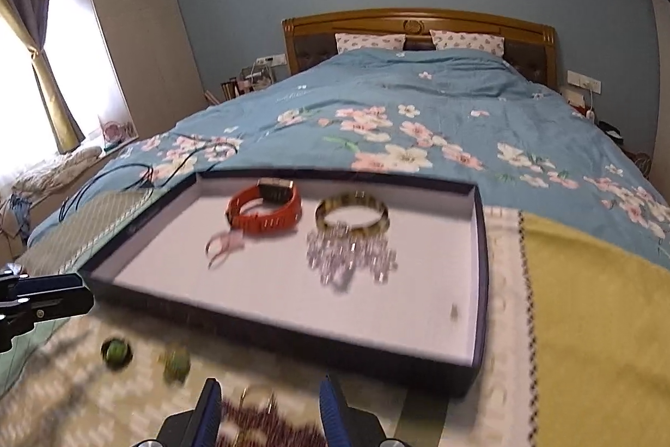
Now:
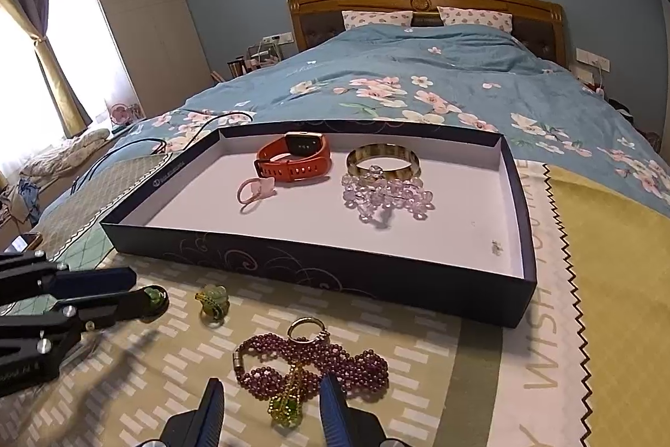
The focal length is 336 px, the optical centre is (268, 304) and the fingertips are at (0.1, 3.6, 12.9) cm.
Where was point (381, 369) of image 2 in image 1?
[320, 444]
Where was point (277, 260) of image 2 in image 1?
[235, 326]
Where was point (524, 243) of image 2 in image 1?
[479, 319]
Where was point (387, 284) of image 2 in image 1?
[335, 357]
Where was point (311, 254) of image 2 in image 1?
[262, 329]
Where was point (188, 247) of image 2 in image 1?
[154, 306]
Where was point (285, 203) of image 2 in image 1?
[251, 259]
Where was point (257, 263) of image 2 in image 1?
[217, 327]
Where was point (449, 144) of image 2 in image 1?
[421, 194]
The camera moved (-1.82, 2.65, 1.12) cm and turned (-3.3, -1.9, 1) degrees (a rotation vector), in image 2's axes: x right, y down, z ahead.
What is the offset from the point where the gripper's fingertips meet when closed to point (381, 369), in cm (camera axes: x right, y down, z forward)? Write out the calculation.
Same point in image 1: (320, 444)
Lens distortion: too large to triangulate
Estimated depth ≈ 13.7 cm
Right of the camera ≈ 4.9 cm
Down from the camera ≈ 2.8 cm
From the fingertips = (right, down, depth) − fingertips = (4.9, 2.8, 13.7) − (0.1, 3.6, 12.9) = (4.8, -0.8, 0.8) cm
Between the fingers? maybe
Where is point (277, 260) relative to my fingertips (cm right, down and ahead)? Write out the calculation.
Same point in image 1: (235, 326)
Lens distortion: small
With the camera's turn undone = (235, 326) rotated by (3.3, 1.9, -1) degrees = (246, 307)
Parallax in y = 307 − 260 = 47 px
Pixels from centre = 307 − 304 = 3 px
Depth = (focal length × move down − pixels from centre × move ahead) / parallax = (336 × 2.65 − 3 × 1.12) / 47 = (890.4 − 3.36) / 47 = 887.04 / 47 = 18.9 cm
Right of the camera = (x − centre x) × depth / focal length = (277 − 268) × 18.9 / 336 = 0.5 cm
Down from the camera = (y − centre y) × depth / focal length = (260 − 304) × 18.9 / 336 = -2.5 cm
From the fingertips = (right, down, depth) − fingertips = (0.5, -2.5, 18.9) − (0.1, 3.6, 12.9) = (0.4, -6.1, 6.0) cm
Between the fingers? no
